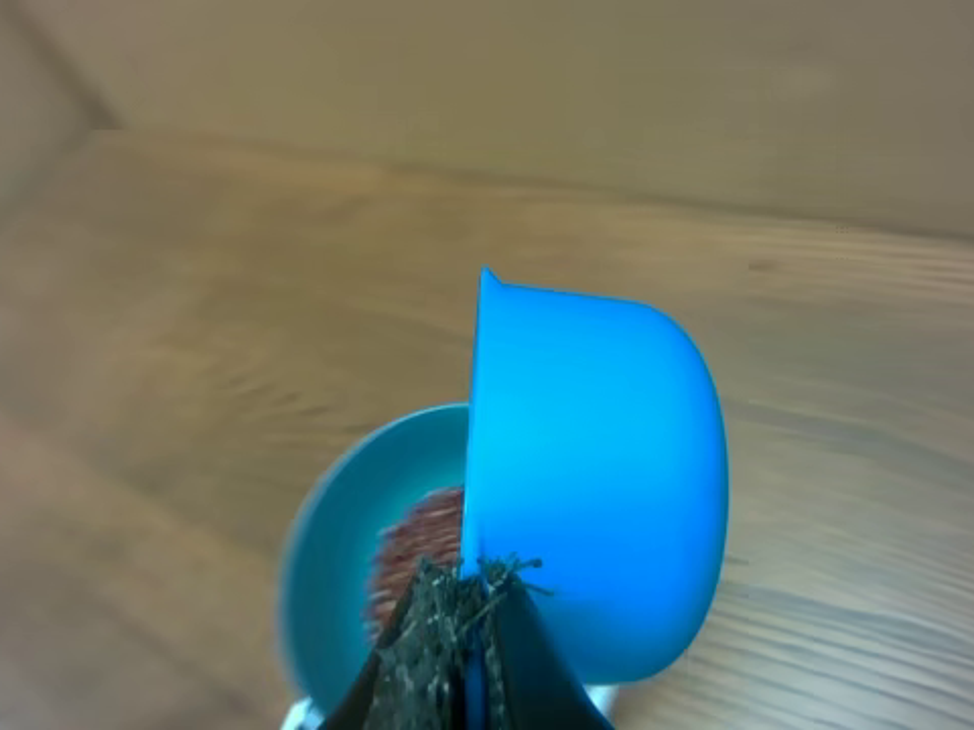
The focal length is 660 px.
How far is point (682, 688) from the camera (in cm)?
33.5
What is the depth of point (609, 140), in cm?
49.7
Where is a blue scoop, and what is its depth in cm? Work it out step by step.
Pixel: (595, 449)
Edge pixels: (468, 471), (727, 489)
Size in the image = √((727 − 468)² + (489 − 471)²) = 260 px
Actual size ≈ 4.4 cm
Depth = focal length × actual size ÷ size in the image = 660 × 4.4 ÷ 260 = 11.2 cm
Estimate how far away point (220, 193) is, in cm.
71.2
